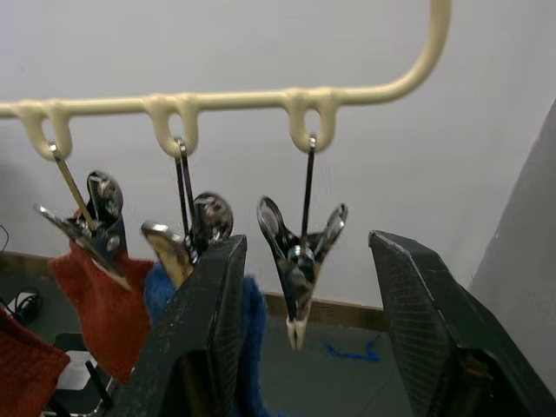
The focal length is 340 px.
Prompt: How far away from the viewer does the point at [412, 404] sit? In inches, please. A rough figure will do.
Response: It's 3 inches away.

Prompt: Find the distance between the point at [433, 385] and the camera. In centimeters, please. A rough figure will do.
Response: It's roughly 7 centimeters from the lens.

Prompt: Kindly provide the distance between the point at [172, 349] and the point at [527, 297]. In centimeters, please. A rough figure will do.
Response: That's roughly 78 centimeters.

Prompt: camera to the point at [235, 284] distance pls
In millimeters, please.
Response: Approximately 85 millimeters.

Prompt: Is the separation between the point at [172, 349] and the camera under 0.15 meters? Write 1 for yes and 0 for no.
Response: 1

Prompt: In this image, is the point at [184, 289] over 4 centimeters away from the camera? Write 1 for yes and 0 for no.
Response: 1

